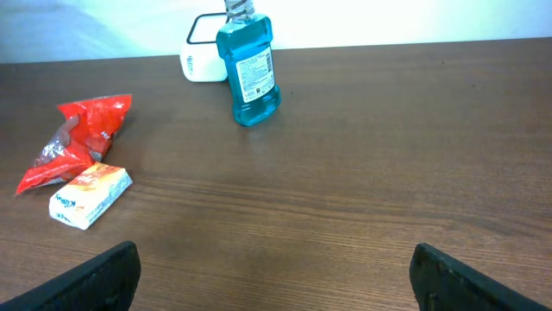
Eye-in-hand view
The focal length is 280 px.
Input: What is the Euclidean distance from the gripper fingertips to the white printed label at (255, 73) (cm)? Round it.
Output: 31 cm
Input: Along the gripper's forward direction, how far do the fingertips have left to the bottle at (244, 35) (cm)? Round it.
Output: 29 cm
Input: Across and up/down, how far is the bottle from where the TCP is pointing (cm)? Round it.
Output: Left by 4 cm and up by 6 cm
